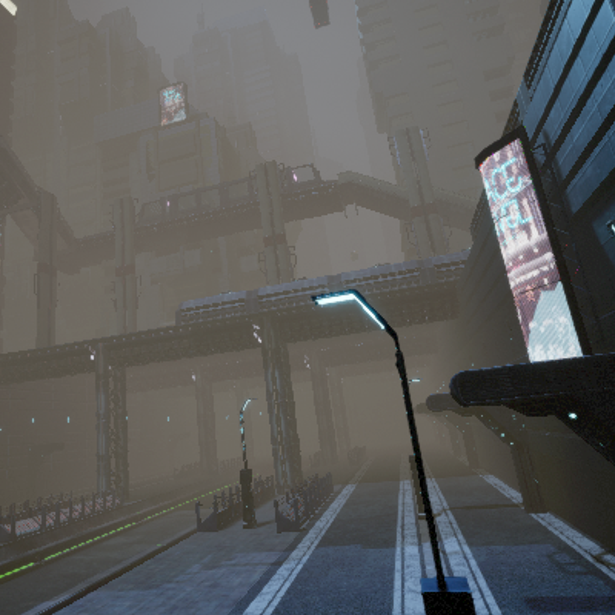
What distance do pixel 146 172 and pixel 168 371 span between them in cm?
3077

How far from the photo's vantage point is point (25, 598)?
59.4 ft

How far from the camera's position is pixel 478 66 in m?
63.5

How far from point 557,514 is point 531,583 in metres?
8.70

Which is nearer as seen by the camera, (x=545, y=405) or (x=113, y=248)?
(x=545, y=405)

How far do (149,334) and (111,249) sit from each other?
937 inches

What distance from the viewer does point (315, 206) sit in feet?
171

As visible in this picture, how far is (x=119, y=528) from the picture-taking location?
99.4 feet

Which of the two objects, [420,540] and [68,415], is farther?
[68,415]

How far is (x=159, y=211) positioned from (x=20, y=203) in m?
18.3

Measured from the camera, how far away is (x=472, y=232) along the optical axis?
26486 millimetres

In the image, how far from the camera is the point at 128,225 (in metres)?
50.8

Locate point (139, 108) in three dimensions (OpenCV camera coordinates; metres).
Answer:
(-27.06, -31.88, 74.10)

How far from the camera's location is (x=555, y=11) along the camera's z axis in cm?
1209

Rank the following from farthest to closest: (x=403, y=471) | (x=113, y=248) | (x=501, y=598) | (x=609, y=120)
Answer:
(x=113, y=248) → (x=403, y=471) → (x=501, y=598) → (x=609, y=120)

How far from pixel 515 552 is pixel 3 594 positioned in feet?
62.2

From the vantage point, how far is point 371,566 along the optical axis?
1534 centimetres

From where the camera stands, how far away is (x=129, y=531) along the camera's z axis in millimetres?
30567

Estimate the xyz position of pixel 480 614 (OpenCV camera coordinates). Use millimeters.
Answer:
(3544, 6447, 11310)

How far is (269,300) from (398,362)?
29627 mm

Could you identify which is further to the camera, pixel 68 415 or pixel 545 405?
pixel 68 415

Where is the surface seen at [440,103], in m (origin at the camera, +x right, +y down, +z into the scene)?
(16.27, -25.89, 63.35)

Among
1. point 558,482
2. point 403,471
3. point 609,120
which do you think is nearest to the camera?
point 609,120
